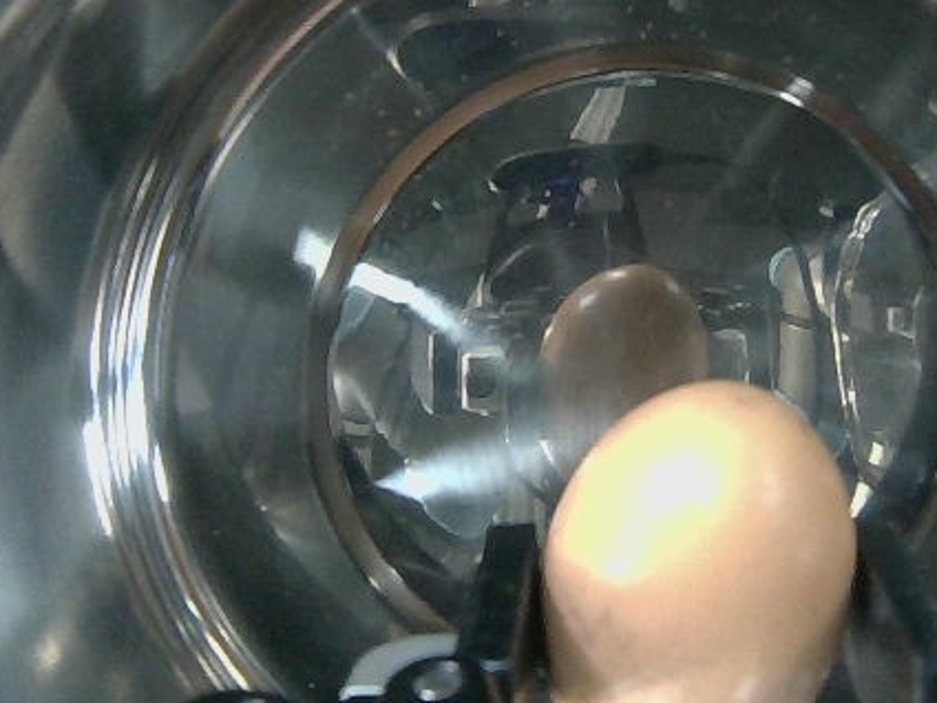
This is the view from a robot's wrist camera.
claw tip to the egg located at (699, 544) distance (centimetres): 3.4
